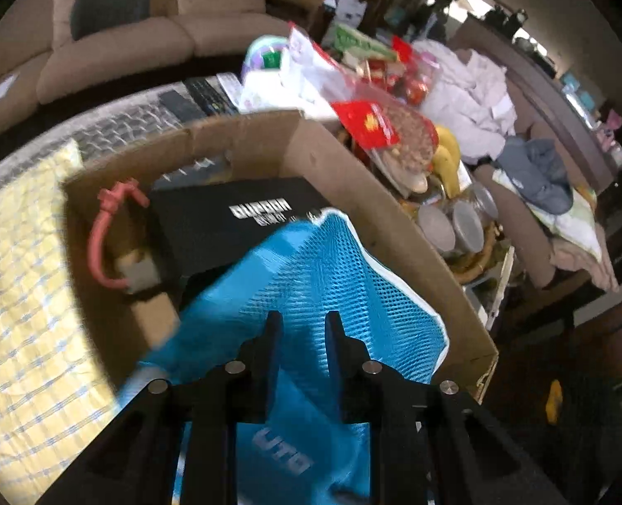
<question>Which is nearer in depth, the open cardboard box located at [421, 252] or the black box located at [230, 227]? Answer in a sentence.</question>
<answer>Of the two, the open cardboard box located at [421, 252] and the black box located at [230, 227], the one nearest the camera is the black box.</answer>
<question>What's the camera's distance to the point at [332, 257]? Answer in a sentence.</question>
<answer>From the viewpoint of this photo, the point at [332, 257] is 18.8 centimeters away.</answer>
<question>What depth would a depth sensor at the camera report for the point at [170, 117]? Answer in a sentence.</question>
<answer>The camera sees the point at [170, 117] at a depth of 36.8 centimeters.</answer>
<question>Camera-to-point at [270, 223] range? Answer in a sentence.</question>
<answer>Measured from the camera, the point at [270, 223] is 21.1 centimeters away.</answer>
